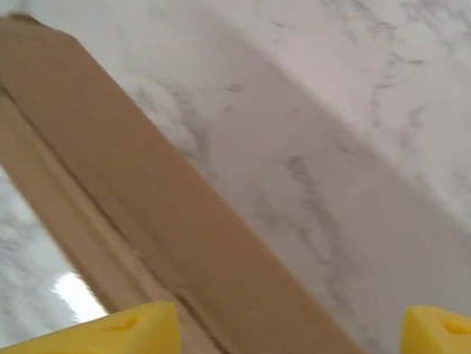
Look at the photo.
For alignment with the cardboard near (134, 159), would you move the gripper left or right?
left
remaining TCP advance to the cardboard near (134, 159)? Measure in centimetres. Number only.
9.2
